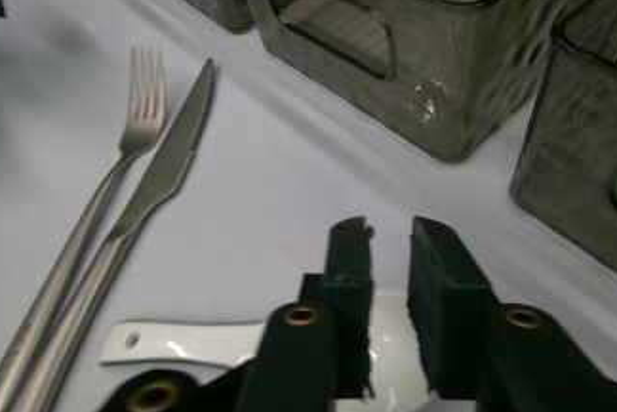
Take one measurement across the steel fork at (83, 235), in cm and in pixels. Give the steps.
Real span ≈ 19.1 cm
Edges: (11, 401), (161, 57)
Apparent span = √((161 - 11)² + (401 - 57)²) = 375 px
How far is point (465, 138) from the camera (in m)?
0.175
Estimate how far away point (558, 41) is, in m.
0.113
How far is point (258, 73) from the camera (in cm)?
24.2
